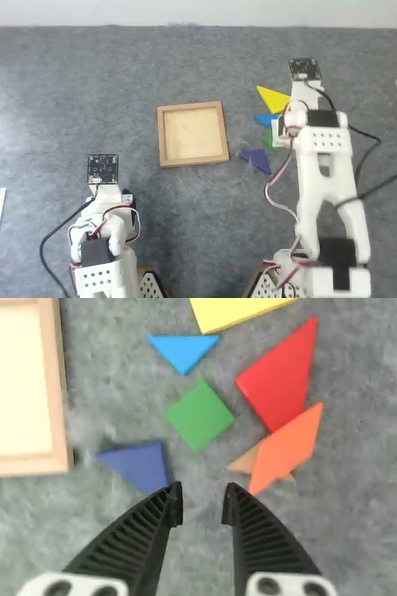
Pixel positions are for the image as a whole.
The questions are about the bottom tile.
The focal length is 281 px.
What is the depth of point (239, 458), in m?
0.198
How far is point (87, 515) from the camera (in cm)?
20.6
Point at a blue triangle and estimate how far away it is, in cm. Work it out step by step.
Location: (183, 349)
Edge pixels: (183, 336), (183, 373)
Apparent size = 373 − 336 = 37 px
True size ≈ 2.4 cm
Depth = focal length × true size / apparent size = 281 × 2.4 / 37 = 18.2 cm
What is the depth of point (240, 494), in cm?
12.2
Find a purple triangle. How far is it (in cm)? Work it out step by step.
Location: (139, 462)
Edge pixels: (131, 444), (136, 486)
Apparent size = √((136 − 131)² + (486 − 444)²) = 42 px
True size ≈ 3.0 cm
Depth = focal length × true size / apparent size = 281 × 3.0 / 42 = 20.1 cm
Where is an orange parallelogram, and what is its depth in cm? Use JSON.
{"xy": [285, 447], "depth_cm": 18.6}
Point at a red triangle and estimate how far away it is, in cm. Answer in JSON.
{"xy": [279, 376], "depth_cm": 19.0}
